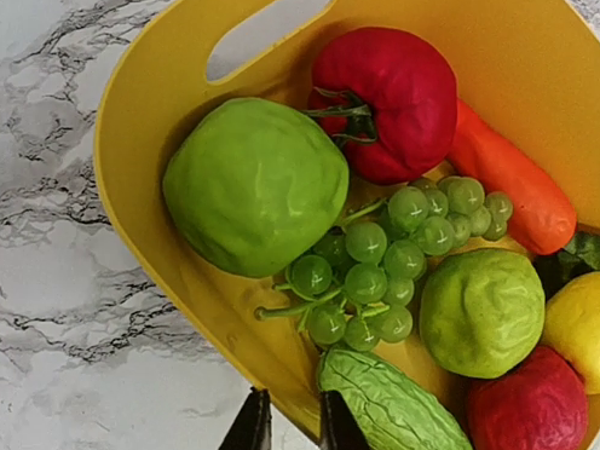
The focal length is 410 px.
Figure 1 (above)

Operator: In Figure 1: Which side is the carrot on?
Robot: Right
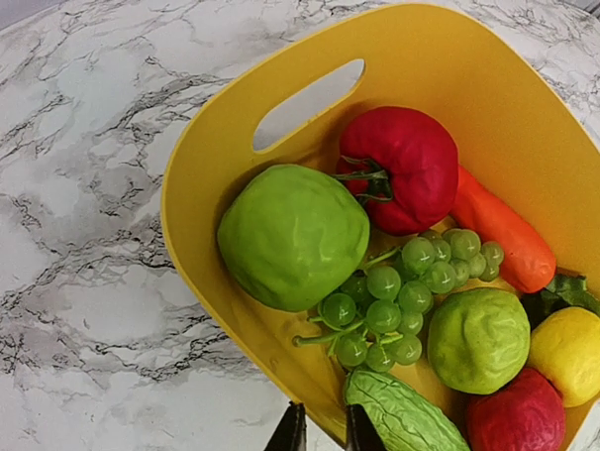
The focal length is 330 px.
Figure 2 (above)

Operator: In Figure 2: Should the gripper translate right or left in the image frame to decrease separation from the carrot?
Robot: Right
